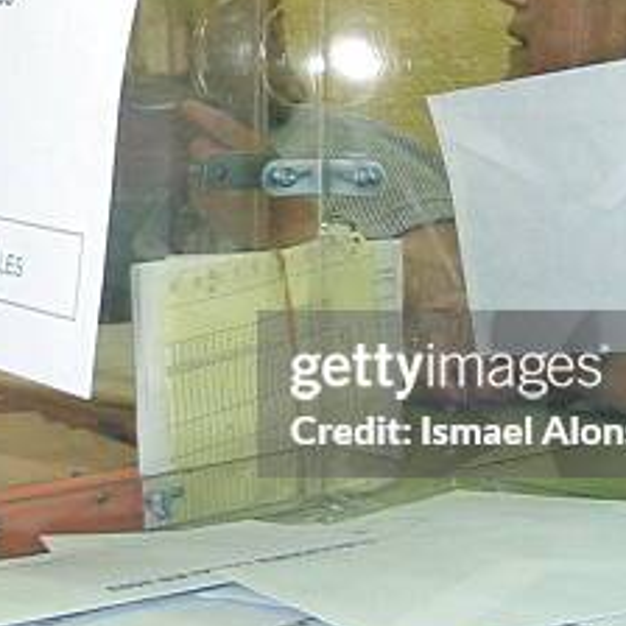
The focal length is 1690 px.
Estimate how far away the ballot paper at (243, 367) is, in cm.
75.2
